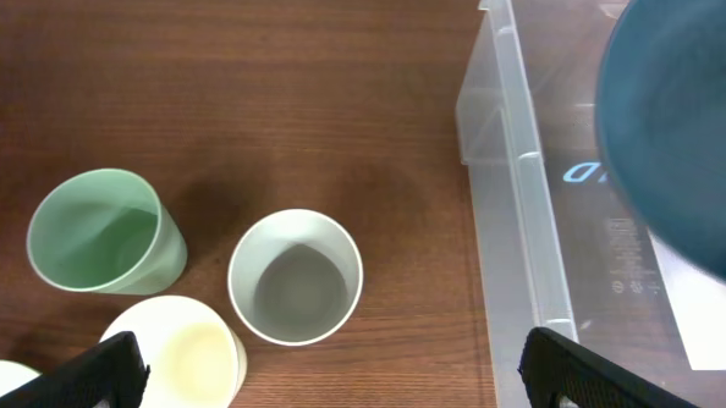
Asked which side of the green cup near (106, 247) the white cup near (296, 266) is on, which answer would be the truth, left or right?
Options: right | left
right
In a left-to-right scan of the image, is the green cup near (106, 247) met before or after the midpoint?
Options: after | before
before
